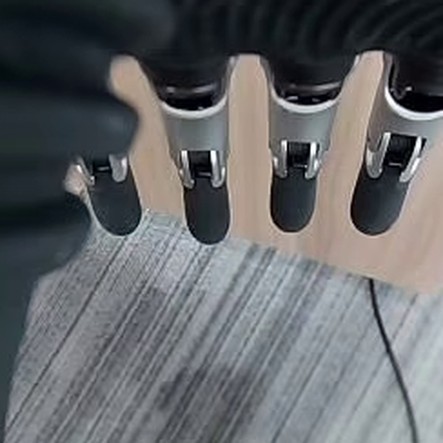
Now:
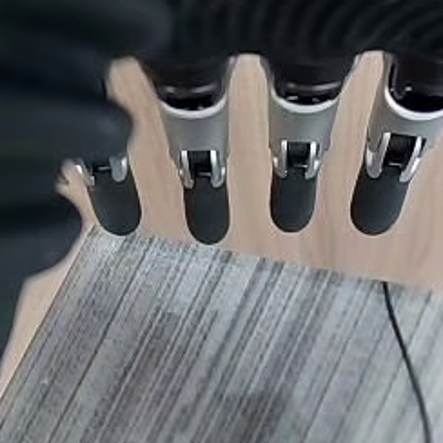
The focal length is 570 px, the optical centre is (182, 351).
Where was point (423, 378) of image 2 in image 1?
[404, 377]
